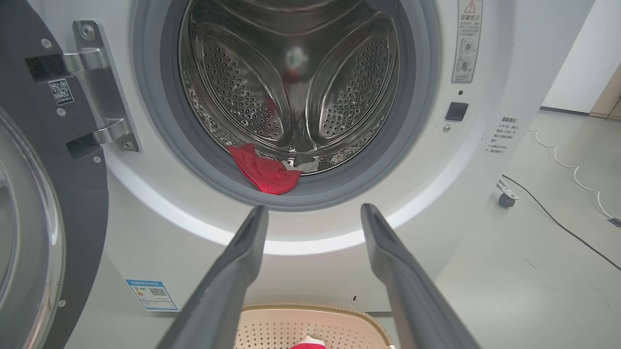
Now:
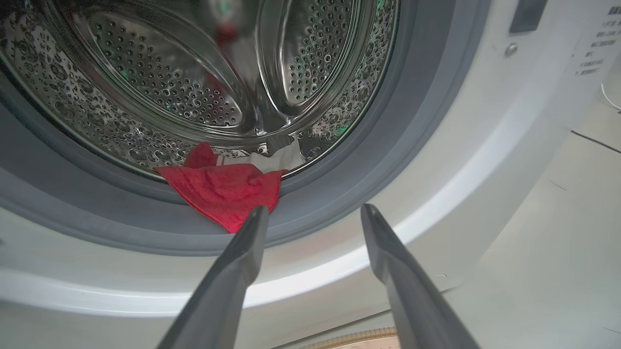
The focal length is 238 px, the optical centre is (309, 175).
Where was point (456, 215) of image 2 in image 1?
[408, 229]
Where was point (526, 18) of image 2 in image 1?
[455, 113]
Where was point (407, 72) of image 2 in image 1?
[388, 127]
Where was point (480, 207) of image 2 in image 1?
[427, 229]
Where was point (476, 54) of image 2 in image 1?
[425, 126]
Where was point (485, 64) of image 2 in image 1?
[431, 132]
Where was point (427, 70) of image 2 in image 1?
[397, 128]
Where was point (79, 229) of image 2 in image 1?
[188, 158]
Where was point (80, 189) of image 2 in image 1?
[195, 139]
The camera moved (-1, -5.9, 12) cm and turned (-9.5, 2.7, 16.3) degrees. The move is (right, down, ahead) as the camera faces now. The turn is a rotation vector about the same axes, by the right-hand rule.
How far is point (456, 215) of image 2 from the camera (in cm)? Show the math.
Match in image 1: (408, 229)
Lens distortion: small
Without the rotation = (408, 229) rotated by (9.5, -2.7, -16.3) degrees = (399, 161)
Parallax in x = 399 - 456 = -57 px
Pixels from centre = 399 - 309 = 90 px
Depth = (focal length × move right - pixels from centre × move ahead) / parallax = (238 × (-1) - 90 × 12) / (-57) = (-238 - 1080) / (-57) = -1318 / (-57) = 23.1 cm
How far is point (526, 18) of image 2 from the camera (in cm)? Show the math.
Match in image 1: (455, 113)
Lens distortion: too large to triangulate
Depth by eye ≈ 13.2 cm
